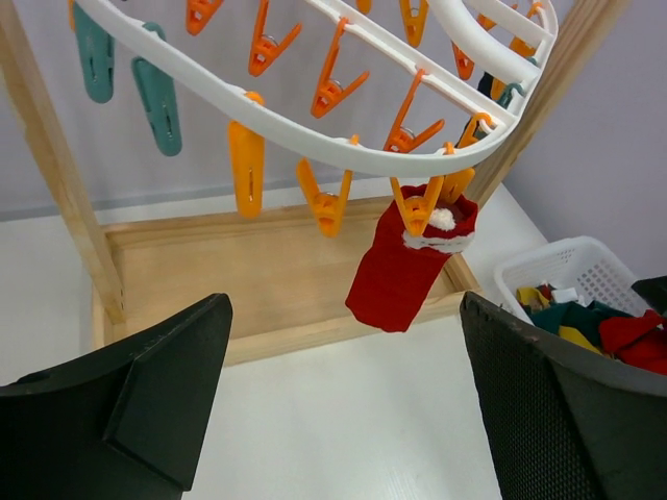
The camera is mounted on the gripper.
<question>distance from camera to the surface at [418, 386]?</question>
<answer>599 millimeters</answer>
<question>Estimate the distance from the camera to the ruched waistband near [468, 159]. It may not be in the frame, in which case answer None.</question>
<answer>None</answer>
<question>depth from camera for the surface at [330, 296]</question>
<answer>658 millimeters</answer>
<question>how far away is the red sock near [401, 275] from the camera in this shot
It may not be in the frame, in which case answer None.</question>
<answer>392 millimeters</answer>
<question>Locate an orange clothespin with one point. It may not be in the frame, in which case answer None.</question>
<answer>[417, 207]</answer>
